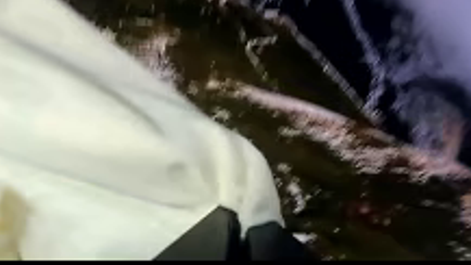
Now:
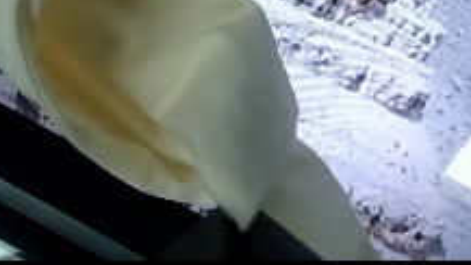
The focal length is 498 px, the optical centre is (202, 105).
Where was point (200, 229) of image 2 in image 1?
on the gripper
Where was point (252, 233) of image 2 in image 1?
on the gripper
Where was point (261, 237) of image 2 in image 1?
on the gripper
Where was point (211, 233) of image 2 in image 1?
on the gripper
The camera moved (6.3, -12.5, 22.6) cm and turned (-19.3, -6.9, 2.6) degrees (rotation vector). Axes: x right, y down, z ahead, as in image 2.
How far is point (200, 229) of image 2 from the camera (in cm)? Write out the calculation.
Same point in image 1: it moves with the camera, so can't triangulate
Depth ≈ 13.3 cm
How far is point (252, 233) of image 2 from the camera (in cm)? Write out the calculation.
Same point in image 1: it moves with the camera, so can't triangulate
Depth ≈ 13.2 cm
